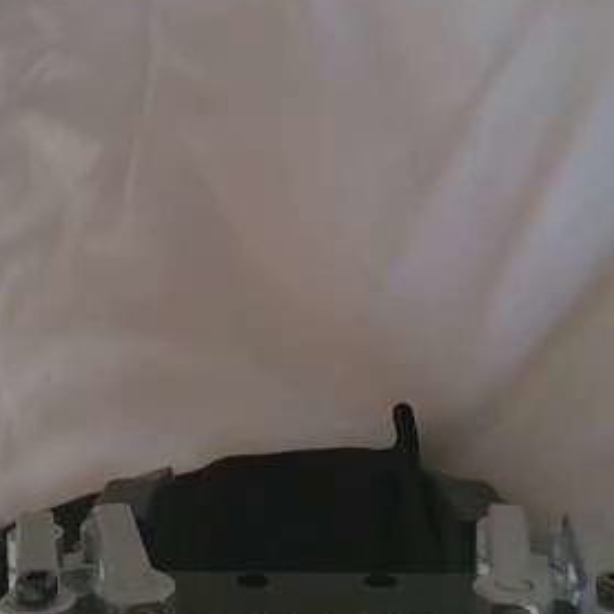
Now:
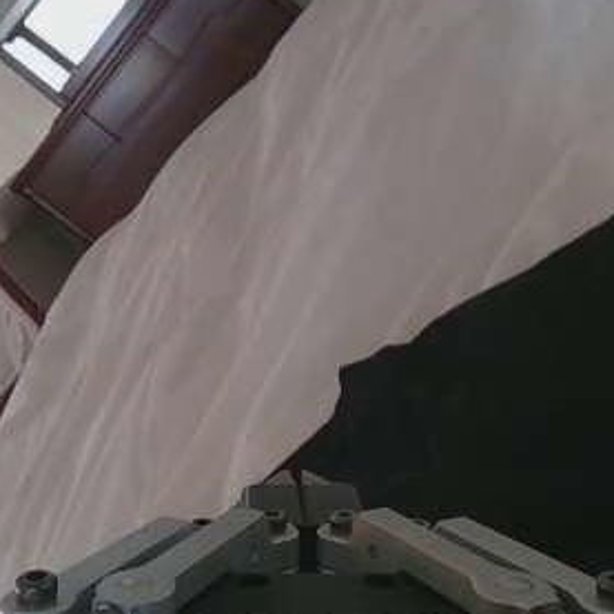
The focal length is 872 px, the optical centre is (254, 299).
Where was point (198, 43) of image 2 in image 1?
out of view
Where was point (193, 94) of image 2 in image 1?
out of view
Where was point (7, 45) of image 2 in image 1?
out of view
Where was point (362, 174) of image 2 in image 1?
out of view
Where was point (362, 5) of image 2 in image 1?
out of view
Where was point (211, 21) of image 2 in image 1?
out of view
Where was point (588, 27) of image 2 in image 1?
out of view
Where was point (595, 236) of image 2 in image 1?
out of view
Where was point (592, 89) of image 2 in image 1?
out of view
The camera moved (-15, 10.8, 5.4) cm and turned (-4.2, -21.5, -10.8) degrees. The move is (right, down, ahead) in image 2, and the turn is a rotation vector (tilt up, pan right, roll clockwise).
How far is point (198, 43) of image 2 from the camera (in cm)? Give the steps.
Match in image 1: out of view, so can't triangulate
Depth ≈ 291.6 cm
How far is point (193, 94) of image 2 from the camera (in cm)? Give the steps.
Match in image 1: out of view, so can't triangulate
Depth ≈ 298.2 cm
